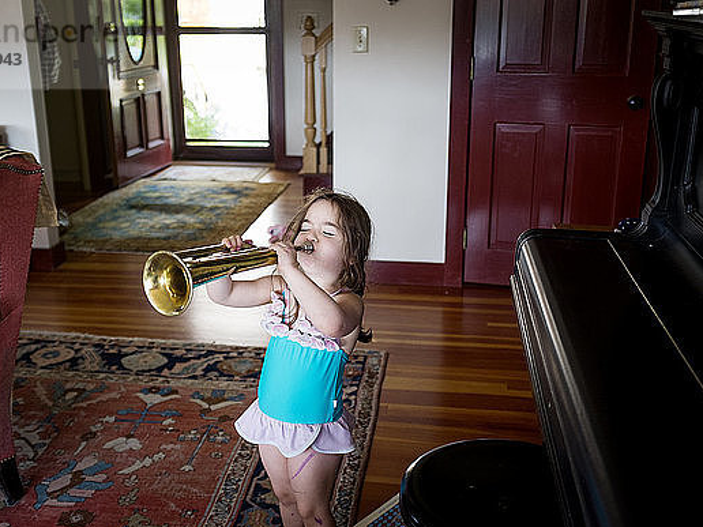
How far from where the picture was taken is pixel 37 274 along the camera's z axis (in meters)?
4.13

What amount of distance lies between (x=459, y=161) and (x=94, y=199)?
2929 millimetres

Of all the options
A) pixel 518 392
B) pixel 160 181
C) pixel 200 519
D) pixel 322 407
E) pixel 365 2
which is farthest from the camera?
pixel 160 181

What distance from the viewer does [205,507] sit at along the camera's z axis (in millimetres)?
2156

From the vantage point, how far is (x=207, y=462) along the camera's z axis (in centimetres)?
238

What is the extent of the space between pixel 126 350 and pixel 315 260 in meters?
1.78

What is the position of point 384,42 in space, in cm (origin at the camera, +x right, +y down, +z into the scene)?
(15, -99, 368)

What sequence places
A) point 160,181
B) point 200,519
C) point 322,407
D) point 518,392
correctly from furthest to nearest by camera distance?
point 160,181, point 518,392, point 200,519, point 322,407

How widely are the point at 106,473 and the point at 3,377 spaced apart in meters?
0.41

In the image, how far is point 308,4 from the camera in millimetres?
6383

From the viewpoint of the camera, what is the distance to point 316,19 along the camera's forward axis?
6.42 m

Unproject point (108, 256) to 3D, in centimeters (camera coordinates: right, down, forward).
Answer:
(-132, -4, 440)

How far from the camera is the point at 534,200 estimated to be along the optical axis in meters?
3.75

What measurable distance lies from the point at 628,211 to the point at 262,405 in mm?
2479

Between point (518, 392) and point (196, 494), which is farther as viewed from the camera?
point (518, 392)

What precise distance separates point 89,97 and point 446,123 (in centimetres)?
303

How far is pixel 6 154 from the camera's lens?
2120 millimetres

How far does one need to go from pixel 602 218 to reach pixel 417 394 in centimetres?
141

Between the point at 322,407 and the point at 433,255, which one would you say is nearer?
the point at 322,407

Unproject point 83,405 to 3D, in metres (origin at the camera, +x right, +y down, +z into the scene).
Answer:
(-0.90, 0.47, 2.71)

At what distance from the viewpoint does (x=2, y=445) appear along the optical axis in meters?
2.14

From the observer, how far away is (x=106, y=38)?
221 inches

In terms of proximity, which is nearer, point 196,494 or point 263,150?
point 196,494
